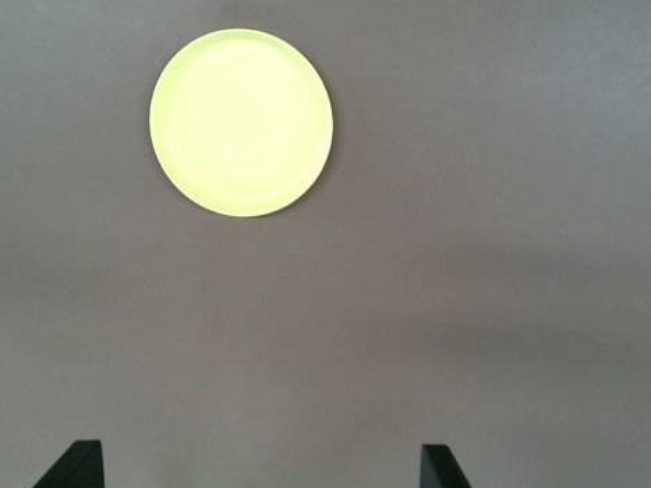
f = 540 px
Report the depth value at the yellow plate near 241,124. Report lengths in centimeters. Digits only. 55.9
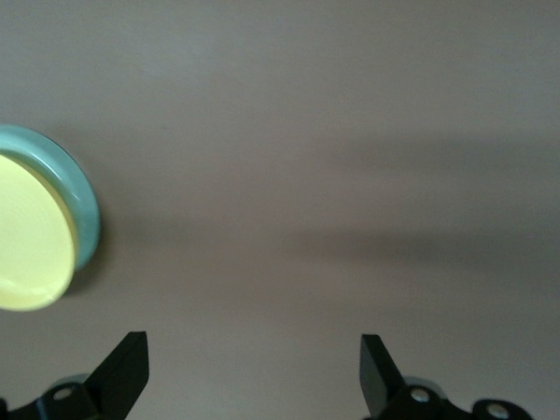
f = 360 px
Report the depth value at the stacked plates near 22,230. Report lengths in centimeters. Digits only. 38.5
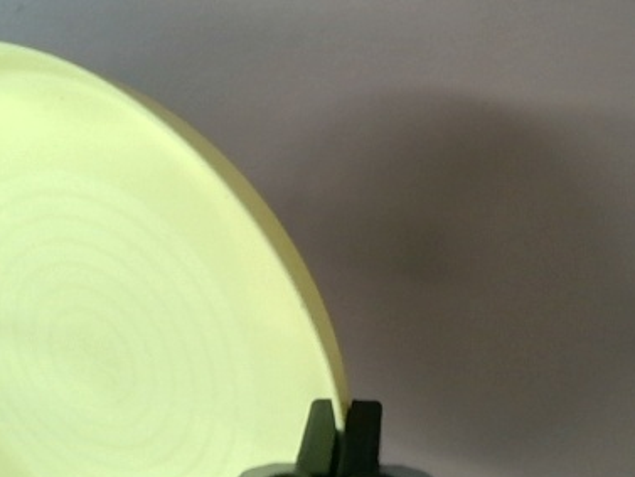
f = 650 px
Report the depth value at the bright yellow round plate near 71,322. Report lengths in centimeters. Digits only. 20.6
